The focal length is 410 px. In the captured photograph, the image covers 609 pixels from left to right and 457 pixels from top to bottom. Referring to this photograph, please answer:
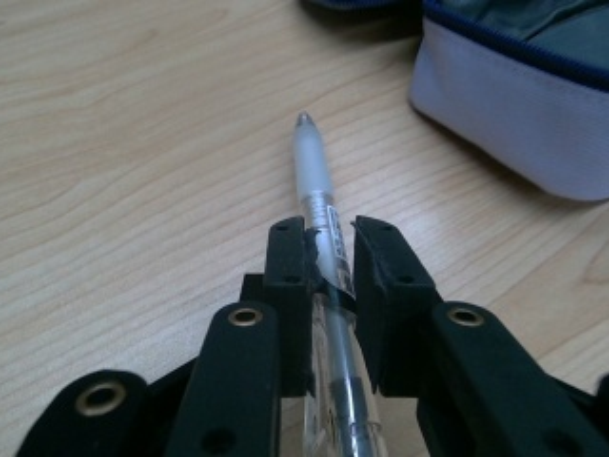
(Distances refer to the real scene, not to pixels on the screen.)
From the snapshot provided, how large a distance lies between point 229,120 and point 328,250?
9.7cm

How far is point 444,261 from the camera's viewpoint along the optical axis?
0.470 feet

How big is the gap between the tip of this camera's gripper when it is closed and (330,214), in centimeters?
2.0

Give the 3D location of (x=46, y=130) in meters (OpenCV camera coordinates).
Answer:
(-0.116, -0.044, 0.181)

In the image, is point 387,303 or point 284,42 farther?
point 284,42

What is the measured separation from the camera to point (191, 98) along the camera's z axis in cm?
19.3

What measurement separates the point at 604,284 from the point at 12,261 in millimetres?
203

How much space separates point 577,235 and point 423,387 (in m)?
0.106

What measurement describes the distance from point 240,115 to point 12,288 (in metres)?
0.112

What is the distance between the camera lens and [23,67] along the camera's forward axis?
209 mm

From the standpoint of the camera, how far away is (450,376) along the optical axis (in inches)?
2.50

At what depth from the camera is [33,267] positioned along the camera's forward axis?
142mm

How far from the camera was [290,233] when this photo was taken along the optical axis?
10.0 centimetres

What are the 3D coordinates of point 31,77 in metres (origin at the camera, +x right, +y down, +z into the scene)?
(-0.139, -0.077, 0.204)

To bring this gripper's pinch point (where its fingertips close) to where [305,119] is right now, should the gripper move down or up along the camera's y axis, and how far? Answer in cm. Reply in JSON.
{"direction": "up", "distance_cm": 5.2}

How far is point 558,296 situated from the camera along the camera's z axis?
0.446ft

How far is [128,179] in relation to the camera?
16.4 cm

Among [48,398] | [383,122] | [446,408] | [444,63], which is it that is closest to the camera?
[446,408]

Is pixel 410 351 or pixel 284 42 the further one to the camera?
pixel 284 42

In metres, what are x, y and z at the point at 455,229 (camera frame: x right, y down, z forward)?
(0.054, 0.000, 0.151)

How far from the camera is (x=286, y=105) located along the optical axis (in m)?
0.189

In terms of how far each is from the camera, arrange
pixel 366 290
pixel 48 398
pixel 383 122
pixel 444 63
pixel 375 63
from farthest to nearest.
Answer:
pixel 375 63, pixel 383 122, pixel 444 63, pixel 48 398, pixel 366 290

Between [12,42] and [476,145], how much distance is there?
9.83 inches

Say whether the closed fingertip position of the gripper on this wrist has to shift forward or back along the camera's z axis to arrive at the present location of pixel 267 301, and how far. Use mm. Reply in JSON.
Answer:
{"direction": "back", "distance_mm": 36}

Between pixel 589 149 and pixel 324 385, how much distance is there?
4.23 inches

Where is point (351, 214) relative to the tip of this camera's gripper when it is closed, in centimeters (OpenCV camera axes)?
(1.2, -1.3, 4.0)

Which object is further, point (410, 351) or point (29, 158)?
point (29, 158)
